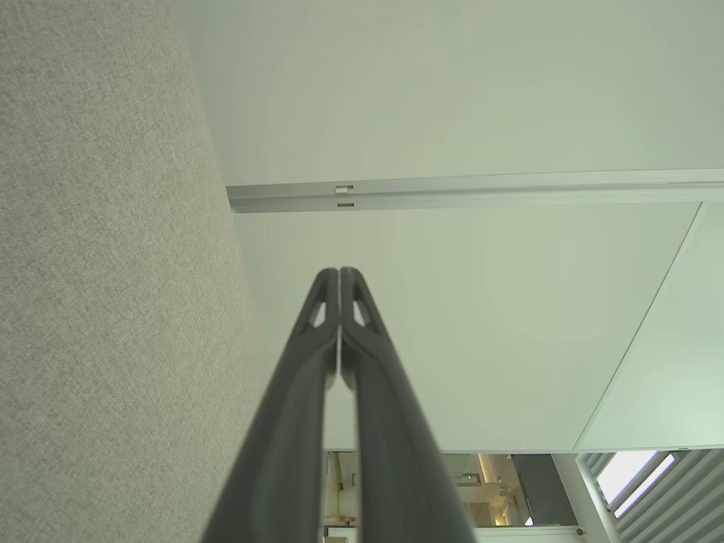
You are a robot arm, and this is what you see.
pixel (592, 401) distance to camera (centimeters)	118
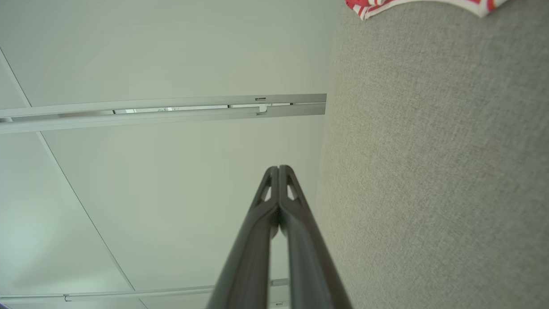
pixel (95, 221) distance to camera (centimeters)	95
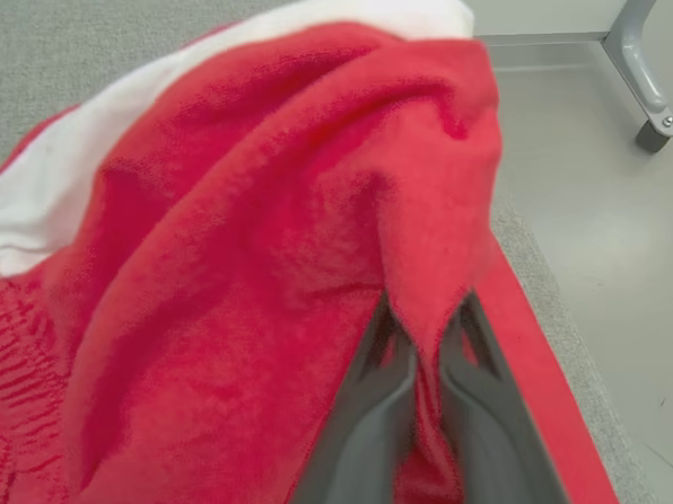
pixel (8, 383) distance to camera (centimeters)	17
